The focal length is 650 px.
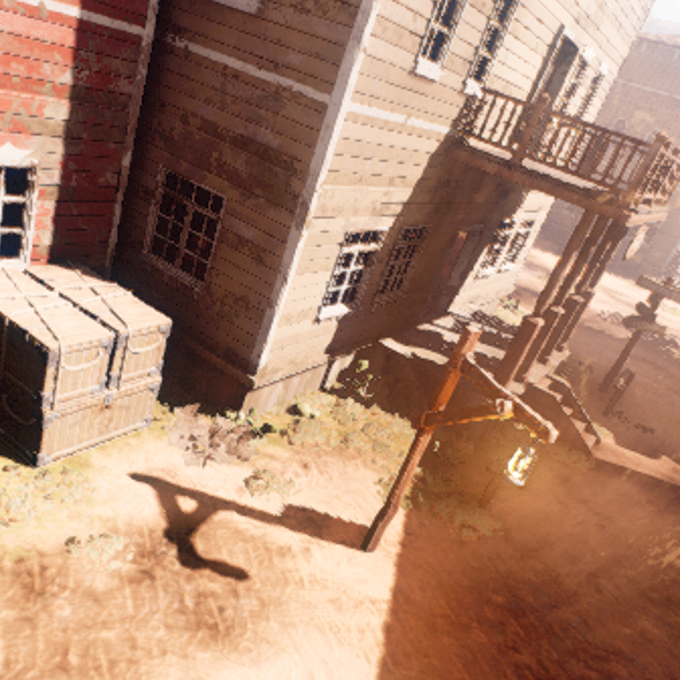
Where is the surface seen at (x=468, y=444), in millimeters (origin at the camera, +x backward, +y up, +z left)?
(-12550, -2072, -2416)

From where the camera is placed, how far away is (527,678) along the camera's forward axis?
7567 millimetres

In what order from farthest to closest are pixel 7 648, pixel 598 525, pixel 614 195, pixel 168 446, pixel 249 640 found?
pixel 614 195
pixel 598 525
pixel 168 446
pixel 249 640
pixel 7 648

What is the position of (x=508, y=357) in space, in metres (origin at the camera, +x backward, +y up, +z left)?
(-12.36, -0.40, -3.06)

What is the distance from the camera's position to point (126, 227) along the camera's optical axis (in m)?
10.8

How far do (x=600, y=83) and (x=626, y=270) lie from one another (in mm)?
23419

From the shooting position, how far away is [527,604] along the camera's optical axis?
8883mm

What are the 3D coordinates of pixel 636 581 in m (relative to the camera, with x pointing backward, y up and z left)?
(-10.39, -3.91, -4.68)

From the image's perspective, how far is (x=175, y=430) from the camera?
9.20 metres

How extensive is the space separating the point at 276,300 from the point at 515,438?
682cm

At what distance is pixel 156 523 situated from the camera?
305 inches

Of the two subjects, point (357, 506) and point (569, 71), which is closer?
point (357, 506)

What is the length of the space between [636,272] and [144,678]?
3910cm

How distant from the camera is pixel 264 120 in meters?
9.18

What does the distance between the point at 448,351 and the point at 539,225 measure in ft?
27.9

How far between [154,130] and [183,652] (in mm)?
7615

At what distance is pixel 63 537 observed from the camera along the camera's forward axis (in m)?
6.98

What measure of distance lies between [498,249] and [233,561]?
13369 millimetres

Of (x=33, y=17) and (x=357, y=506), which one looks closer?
(x=33, y=17)

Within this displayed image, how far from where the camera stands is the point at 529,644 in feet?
26.7

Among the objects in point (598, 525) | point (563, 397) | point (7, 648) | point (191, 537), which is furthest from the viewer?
point (563, 397)

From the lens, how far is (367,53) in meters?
8.58

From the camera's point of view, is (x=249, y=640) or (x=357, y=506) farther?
(x=357, y=506)
